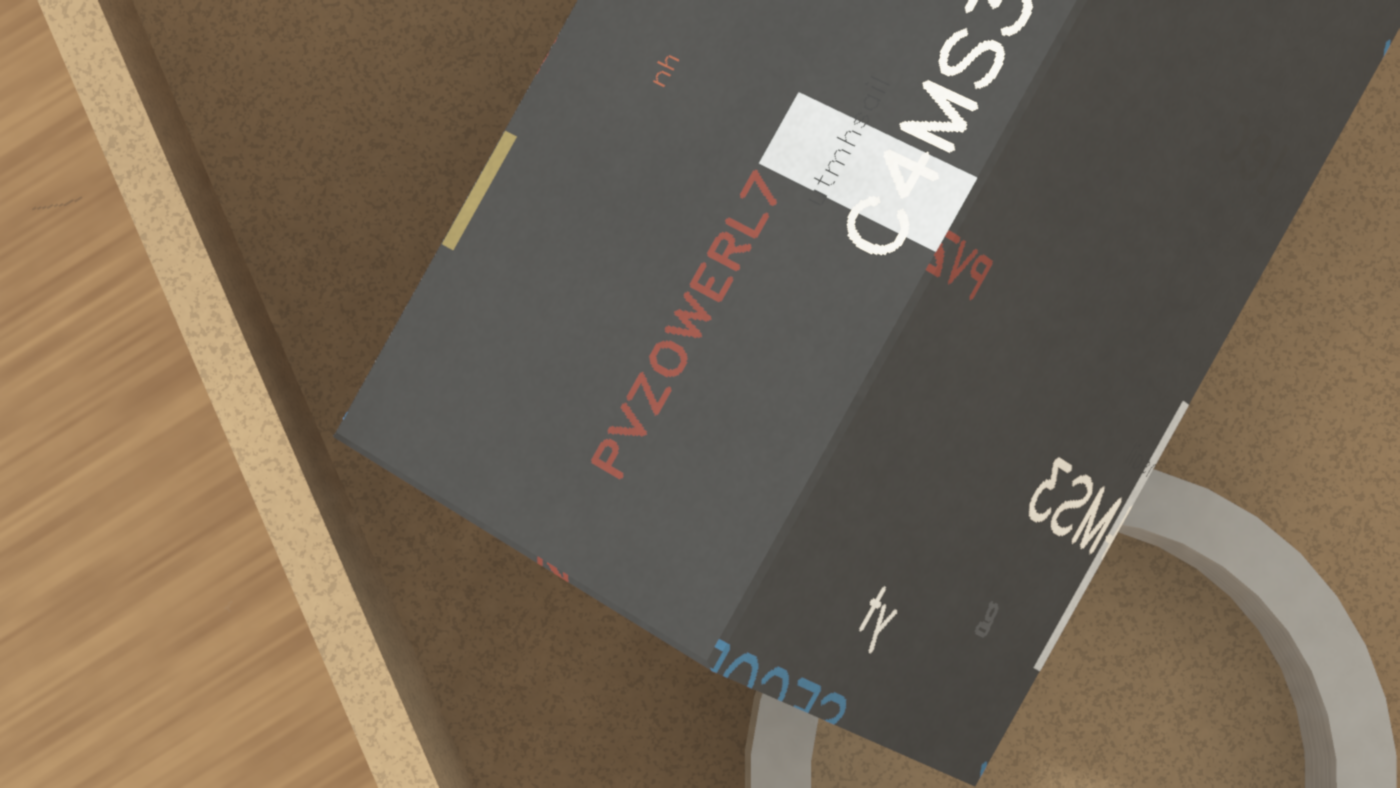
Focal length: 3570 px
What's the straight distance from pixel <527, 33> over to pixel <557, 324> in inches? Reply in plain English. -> The distance is about 3.9in.
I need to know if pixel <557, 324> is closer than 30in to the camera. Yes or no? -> Yes
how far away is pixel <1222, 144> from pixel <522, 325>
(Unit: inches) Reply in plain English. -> They're about 3.7in apart.
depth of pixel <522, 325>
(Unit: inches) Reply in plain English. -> Around 18.1in.
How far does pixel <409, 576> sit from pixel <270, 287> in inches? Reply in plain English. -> About 1.9in apart.
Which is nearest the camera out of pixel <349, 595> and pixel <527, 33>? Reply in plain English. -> Pixel <349, 595>.
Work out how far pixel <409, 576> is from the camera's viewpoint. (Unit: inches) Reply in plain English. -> Roughly 21.1in.
